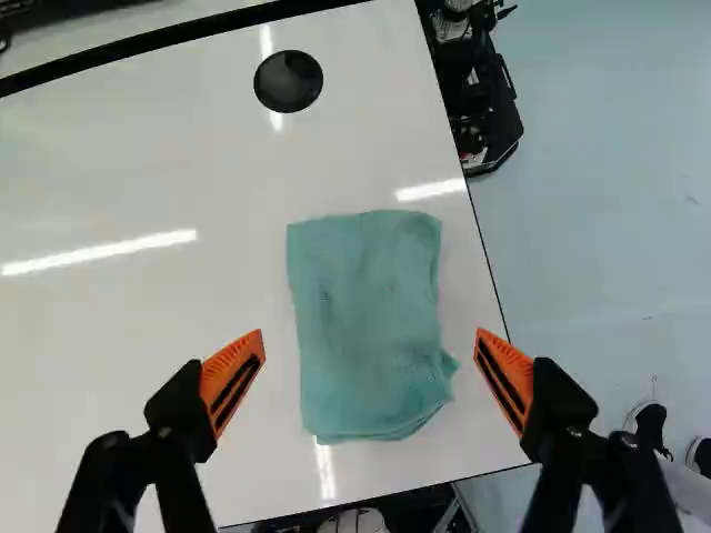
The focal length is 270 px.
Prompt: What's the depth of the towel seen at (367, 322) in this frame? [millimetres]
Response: 274 millimetres

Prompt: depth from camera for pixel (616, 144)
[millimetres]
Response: 1134 millimetres

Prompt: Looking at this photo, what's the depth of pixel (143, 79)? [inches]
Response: 13.6 inches

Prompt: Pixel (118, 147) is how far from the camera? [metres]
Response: 0.333 metres

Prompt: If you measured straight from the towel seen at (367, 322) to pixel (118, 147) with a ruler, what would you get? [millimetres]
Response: 388 millimetres

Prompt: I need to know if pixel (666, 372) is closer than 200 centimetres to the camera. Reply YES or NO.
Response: YES

